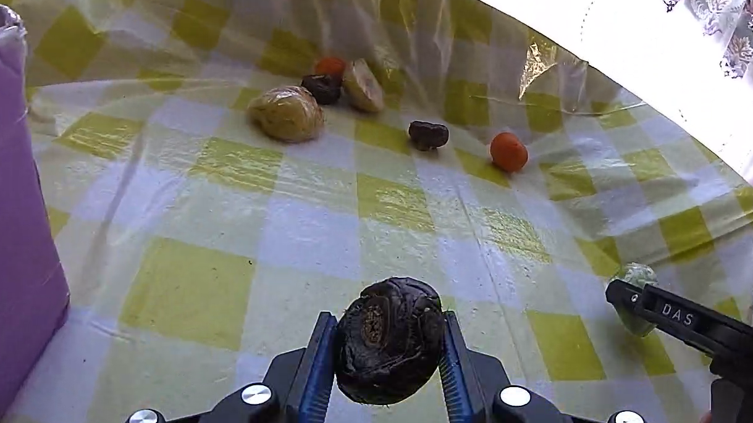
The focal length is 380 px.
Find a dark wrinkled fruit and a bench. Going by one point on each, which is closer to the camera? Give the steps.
Dark wrinkled fruit: pixel (390, 339), depth ≈ 10.9 cm
Bench: pixel (189, 290), depth ≈ 15.9 cm
Depths: 10.9 < 15.9
Closer to the camera: dark wrinkled fruit
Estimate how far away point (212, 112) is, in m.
0.286
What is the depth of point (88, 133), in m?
0.205
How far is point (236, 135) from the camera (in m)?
0.271
